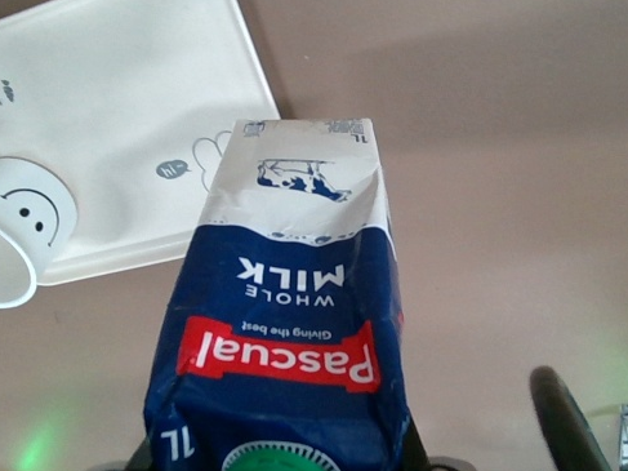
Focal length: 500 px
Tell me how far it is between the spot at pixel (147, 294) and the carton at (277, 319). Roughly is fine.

approx. 39 centimeters

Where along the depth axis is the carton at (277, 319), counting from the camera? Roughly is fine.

approx. 15 centimeters

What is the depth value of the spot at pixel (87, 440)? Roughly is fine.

approx. 69 centimeters

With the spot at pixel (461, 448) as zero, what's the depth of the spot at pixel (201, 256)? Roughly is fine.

approx. -47 centimeters

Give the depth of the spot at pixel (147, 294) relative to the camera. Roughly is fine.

approx. 50 centimeters

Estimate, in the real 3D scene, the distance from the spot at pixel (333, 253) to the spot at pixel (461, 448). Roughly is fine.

approx. 57 centimeters

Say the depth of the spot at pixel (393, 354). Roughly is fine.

approx. 14 centimeters

